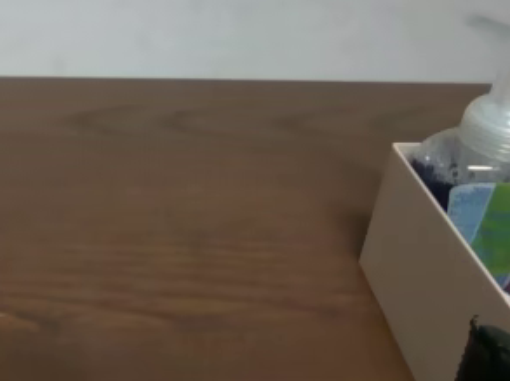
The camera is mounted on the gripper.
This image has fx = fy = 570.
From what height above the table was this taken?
0.246 metres
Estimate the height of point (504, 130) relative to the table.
0.122 metres
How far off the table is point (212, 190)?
0.000 metres
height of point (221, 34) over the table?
0.052 metres
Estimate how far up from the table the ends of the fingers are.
0.168 metres
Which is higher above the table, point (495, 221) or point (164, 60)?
Point (495, 221)
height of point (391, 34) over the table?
0.057 metres
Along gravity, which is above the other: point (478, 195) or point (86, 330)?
Point (478, 195)
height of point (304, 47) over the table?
0.039 metres
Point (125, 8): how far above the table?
0.077 metres
